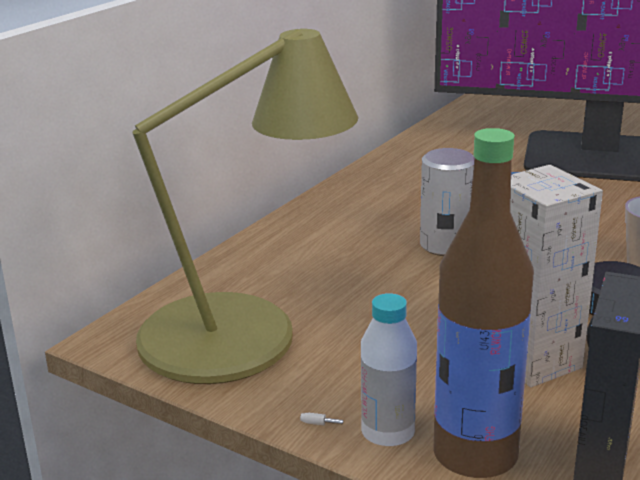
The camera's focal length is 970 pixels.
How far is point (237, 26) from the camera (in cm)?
124.4
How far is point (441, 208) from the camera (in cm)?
118.5
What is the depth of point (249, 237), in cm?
127.8
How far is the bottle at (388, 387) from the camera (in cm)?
91.2
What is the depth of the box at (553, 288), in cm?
96.5
